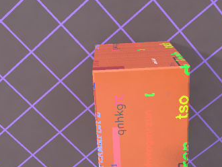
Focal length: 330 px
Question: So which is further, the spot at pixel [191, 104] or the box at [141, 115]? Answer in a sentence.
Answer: Between the box at [141, 115] and the spot at pixel [191, 104], the one that lies farther from the camera is the spot at pixel [191, 104].

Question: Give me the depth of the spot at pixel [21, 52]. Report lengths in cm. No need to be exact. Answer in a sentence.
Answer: The estimated depth of the spot at pixel [21, 52] from the camera is 19 centimeters.

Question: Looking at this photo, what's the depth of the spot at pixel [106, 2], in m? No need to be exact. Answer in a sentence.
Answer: From the viewpoint of this photo, the spot at pixel [106, 2] is 0.19 meters away.

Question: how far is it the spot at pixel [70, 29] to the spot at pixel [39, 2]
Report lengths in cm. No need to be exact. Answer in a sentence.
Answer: A straight line from the spot at pixel [70, 29] to the spot at pixel [39, 2] would be 2 centimeters long.

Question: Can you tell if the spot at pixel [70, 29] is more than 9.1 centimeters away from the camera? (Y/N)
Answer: Y

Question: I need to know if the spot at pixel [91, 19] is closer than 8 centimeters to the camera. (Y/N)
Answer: N

